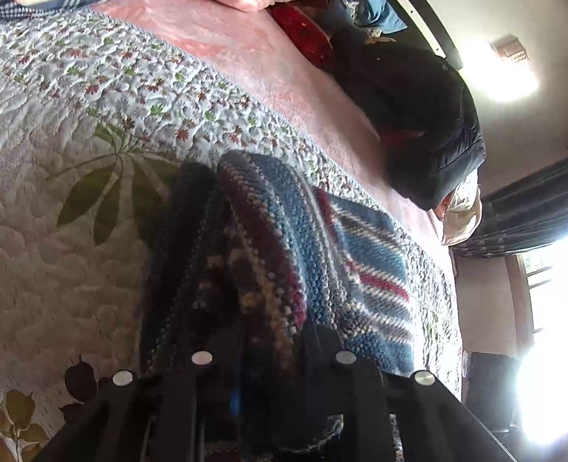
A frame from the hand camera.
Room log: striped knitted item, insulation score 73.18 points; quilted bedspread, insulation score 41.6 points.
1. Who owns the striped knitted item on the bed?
Can't tell from the photo
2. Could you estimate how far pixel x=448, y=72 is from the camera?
Roughly 55.6 centimetres from the viewpoint.
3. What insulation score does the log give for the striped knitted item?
The log gives the striped knitted item an insulation score of 73.18 points.
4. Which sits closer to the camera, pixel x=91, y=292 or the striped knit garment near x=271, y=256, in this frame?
Should be the striped knit garment near x=271, y=256.
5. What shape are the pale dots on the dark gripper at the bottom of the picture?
Round
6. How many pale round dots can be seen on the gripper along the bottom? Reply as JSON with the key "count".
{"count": 4}
